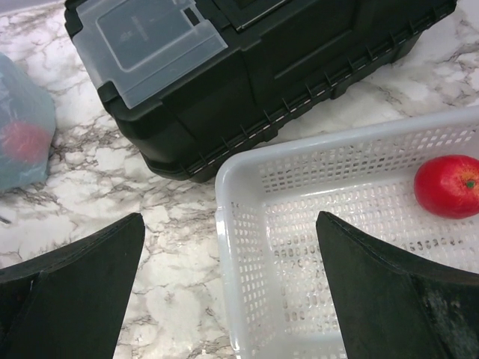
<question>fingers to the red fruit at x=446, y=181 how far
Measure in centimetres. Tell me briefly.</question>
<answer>Around 29.0 centimetres to the red fruit at x=446, y=181.</answer>
